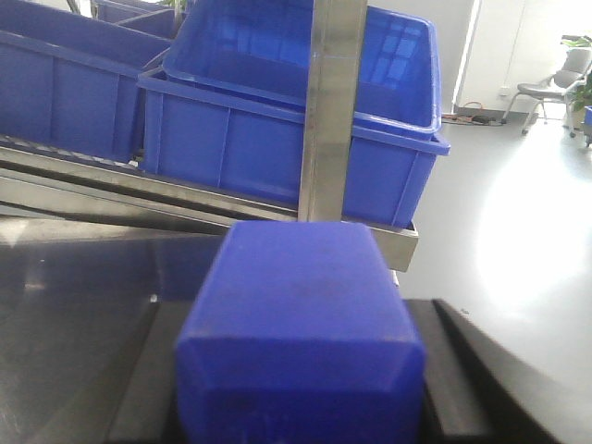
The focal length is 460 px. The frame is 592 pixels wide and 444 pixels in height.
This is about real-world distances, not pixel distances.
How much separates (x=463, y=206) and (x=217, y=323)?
108.31 inches

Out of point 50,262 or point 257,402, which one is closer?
point 257,402

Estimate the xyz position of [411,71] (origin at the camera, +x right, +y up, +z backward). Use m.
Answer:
(0.223, 0.262, -0.884)

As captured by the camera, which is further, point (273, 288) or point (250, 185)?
point (250, 185)

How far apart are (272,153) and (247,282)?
1.973 ft

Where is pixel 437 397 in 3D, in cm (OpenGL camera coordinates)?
(3.1, -4.2, -10.0)

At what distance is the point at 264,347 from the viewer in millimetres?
75

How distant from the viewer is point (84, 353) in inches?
16.98

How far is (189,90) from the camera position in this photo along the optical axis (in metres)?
0.657

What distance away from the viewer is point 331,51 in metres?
0.553

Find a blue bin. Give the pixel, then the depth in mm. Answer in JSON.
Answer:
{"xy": [232, 139], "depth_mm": 687}

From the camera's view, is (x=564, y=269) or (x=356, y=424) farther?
(x=564, y=269)

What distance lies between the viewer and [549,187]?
297.0cm

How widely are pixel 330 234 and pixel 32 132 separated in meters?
0.772

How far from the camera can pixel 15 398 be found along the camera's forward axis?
1.243 ft

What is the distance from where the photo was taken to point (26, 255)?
0.579 meters

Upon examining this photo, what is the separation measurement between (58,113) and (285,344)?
30.63 inches

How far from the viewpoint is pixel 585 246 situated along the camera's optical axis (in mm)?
2289
